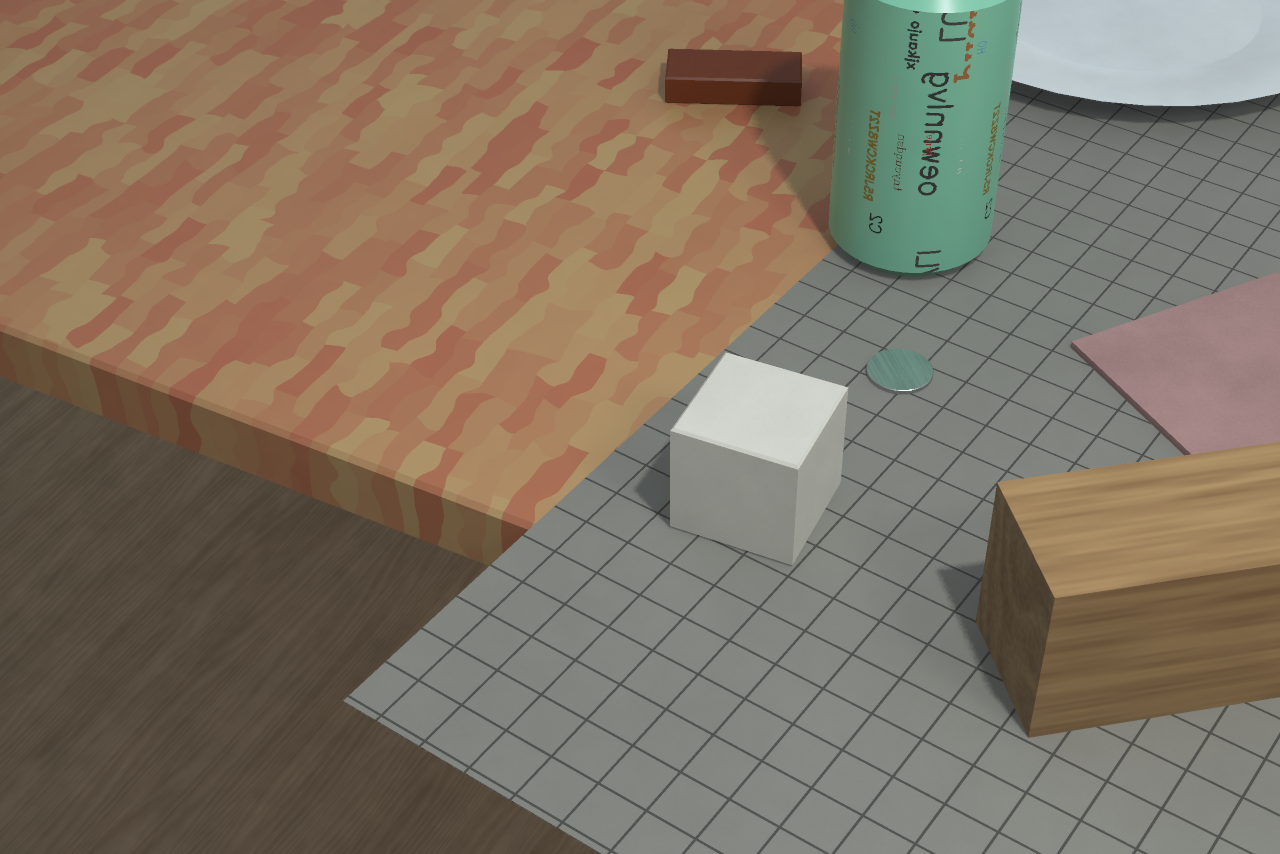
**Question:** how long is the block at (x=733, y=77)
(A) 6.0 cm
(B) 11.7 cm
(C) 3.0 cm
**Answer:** (A)

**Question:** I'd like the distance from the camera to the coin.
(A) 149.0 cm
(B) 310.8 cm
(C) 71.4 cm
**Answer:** (C)

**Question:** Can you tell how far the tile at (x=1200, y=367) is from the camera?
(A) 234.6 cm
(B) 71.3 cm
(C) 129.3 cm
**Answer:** (B)

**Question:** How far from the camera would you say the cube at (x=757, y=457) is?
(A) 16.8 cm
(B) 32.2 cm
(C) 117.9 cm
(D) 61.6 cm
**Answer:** (D)

